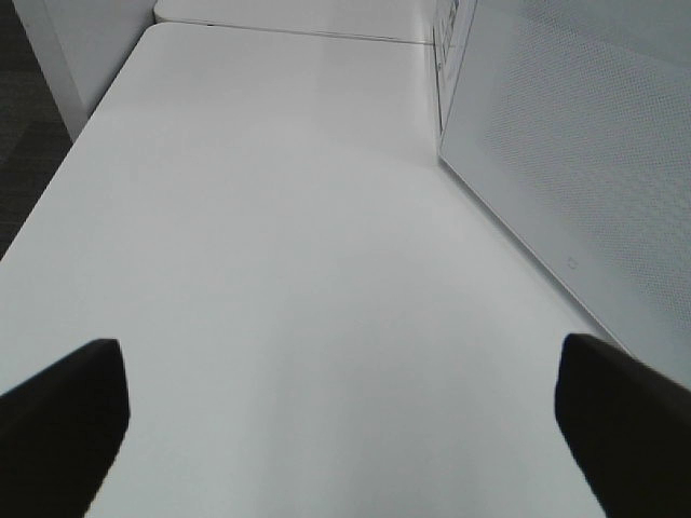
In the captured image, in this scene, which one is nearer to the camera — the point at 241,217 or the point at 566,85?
the point at 566,85

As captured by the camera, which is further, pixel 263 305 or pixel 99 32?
pixel 99 32

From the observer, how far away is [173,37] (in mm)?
680

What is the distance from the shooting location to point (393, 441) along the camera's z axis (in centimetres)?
34.5

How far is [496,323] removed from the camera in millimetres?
408

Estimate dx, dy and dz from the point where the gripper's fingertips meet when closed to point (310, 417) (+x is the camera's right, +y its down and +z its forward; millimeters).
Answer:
(-22, 89, 233)

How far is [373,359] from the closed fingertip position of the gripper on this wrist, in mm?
270

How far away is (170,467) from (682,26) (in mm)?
385

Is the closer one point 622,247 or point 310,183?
point 622,247

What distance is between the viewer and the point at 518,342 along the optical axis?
398 mm

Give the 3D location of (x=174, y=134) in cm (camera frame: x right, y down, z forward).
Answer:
(-17.4, -10.4, 54.9)

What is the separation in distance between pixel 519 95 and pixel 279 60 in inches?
13.06

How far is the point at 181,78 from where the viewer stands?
61.8 cm

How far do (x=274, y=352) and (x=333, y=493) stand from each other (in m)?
0.104

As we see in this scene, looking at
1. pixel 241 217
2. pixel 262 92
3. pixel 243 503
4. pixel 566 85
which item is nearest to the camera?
pixel 243 503

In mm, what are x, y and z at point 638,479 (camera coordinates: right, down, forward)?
(51, 43, 94)

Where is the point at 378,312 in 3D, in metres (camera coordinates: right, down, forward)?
(0.027, 0.059, 0.411)

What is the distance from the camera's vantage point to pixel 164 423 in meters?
0.347

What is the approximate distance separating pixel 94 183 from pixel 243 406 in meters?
0.268

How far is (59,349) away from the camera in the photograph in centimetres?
38.1

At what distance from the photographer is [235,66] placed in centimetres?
64.0

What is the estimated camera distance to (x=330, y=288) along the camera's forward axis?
424 mm

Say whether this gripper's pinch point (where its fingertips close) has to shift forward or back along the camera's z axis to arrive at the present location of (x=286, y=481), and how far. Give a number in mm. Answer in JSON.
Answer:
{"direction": "forward", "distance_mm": 205}

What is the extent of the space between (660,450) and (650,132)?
0.286 metres

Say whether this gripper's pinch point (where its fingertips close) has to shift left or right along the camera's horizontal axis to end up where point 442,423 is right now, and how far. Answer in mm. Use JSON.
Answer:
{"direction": "right", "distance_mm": 65}

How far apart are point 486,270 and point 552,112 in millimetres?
133

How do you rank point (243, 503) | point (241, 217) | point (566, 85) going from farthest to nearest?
1. point (241, 217)
2. point (566, 85)
3. point (243, 503)
